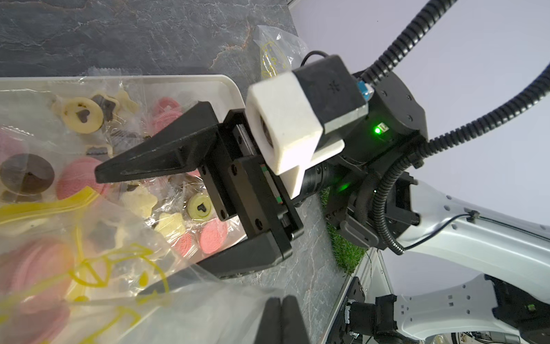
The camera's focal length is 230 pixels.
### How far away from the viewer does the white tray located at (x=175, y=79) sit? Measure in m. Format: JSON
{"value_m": 0.309}

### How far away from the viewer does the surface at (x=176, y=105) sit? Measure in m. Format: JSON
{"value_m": 0.294}

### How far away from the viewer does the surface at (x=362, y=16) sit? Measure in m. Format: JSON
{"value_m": 0.621}

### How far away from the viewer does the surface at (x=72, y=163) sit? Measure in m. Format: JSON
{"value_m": 0.208}

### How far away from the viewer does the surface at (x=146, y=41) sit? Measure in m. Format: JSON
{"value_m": 0.311}

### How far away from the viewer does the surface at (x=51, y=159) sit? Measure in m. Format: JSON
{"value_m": 0.199}

